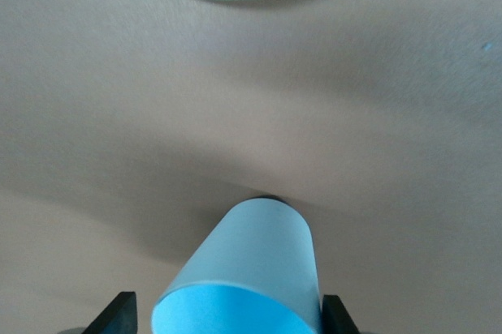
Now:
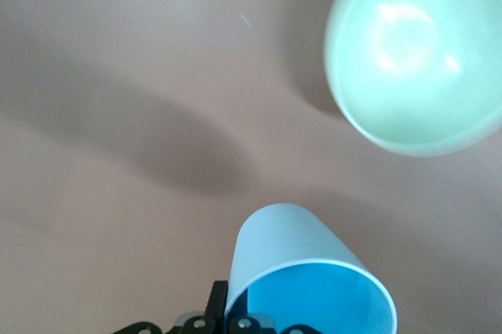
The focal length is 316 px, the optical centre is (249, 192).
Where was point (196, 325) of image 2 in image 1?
on the gripper
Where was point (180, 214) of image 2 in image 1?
[371, 318]
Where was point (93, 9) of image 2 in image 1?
[245, 95]
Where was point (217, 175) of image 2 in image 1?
[427, 271]
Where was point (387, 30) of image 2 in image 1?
out of view
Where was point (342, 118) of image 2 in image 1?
out of view
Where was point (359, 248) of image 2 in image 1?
out of view
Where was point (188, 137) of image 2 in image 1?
[388, 233]
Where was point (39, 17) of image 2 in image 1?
[171, 122]
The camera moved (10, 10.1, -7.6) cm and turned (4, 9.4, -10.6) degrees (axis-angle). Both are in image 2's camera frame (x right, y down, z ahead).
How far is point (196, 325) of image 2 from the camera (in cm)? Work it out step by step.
In image 1: it moves with the camera, so can't triangulate
Estimated depth ≈ 11.7 cm
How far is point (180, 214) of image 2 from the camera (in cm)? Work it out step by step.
In image 1: (371, 318)
Lens distortion: small
With the camera's turn undone = (371, 318) rotated by (-4, -9.4, 10.6) degrees = (291, 354)
Disparity in y = 354 - 214 = 140 px
Pixels from centre = 354 - 192 = 162 px
Depth = (focal length × move down - pixels from centre × move ahead) / disparity = (316 × 10.1 - 162 × (-7.6)) / 140 = (3191.6 - (-1231.2)) / 140 = 4422.8 / 140 = 31.6 cm
